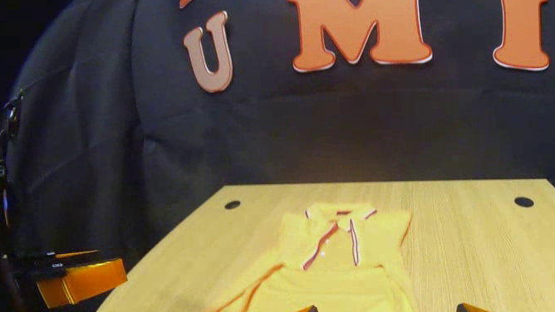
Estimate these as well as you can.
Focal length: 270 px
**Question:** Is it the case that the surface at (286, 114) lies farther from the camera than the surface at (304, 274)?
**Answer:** Yes.

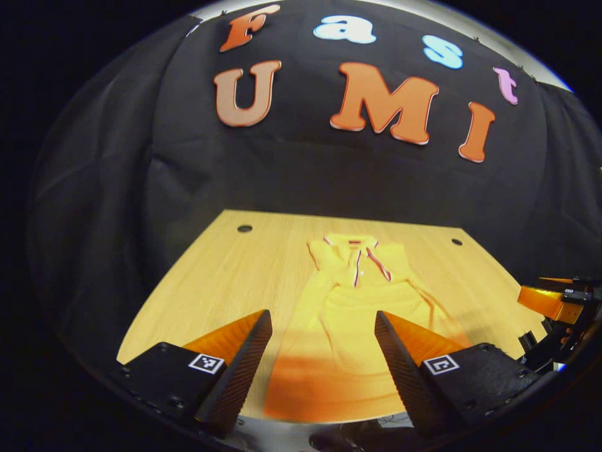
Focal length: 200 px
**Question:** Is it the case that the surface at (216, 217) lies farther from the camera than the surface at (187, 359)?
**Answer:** Yes.

